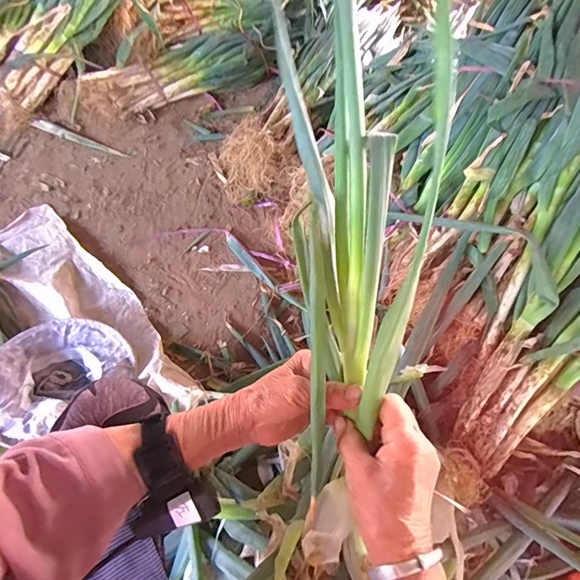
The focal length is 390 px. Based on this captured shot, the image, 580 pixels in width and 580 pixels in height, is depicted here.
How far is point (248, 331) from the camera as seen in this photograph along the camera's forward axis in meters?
0.897

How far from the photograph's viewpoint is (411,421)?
0.310m

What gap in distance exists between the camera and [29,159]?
3.949 feet

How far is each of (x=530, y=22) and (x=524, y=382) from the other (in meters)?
0.799

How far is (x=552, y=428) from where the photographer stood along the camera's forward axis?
76.9cm

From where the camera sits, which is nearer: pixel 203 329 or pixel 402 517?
pixel 402 517

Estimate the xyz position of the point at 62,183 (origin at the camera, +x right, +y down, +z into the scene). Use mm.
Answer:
(-677, -314, 1157)

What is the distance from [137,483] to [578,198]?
807mm

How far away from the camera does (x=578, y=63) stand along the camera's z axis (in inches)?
32.15

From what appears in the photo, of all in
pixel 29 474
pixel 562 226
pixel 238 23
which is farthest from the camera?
pixel 238 23

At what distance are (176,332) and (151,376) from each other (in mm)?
189

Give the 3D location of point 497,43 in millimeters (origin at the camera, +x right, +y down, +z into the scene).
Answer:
(478, -565, 906)

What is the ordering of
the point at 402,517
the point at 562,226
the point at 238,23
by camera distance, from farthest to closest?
the point at 238,23, the point at 562,226, the point at 402,517

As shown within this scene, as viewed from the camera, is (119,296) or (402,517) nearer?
(402,517)

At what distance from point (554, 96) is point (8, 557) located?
108.2 centimetres

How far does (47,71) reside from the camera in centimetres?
123.0

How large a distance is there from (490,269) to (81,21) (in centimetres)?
135.3

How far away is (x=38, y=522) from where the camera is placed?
285 mm

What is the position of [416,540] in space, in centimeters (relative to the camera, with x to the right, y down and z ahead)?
(8.8, 17.4, 26.6)

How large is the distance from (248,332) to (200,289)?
0.604 ft

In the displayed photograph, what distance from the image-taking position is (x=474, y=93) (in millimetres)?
888

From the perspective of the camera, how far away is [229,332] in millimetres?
913

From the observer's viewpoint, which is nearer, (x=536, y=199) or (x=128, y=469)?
(x=128, y=469)
